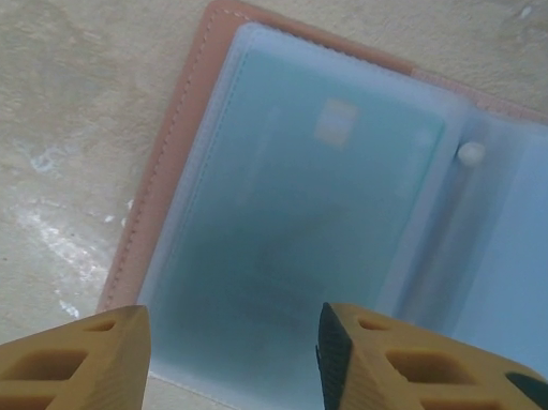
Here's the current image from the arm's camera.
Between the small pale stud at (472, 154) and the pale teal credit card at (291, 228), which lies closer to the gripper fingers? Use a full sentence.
In the comparison of the small pale stud at (472, 154) and the pale teal credit card at (291, 228), the gripper's nearest is the pale teal credit card.
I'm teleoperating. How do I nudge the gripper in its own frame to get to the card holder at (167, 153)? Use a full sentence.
The arm brings its fingertips to the card holder at (167, 153) by translating the gripper 2.0 centimetres to the left, 2.2 centimetres up and 4.3 centimetres forward.
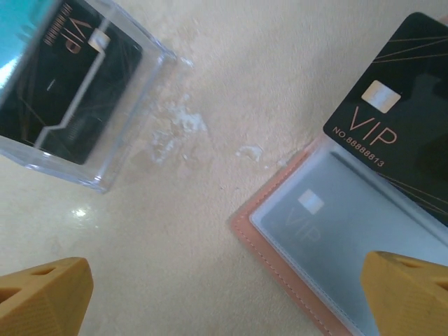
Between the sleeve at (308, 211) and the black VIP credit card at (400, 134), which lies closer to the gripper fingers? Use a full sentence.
In the comparison of the sleeve at (308, 211) and the black VIP credit card at (400, 134), the gripper's nearest is the sleeve.
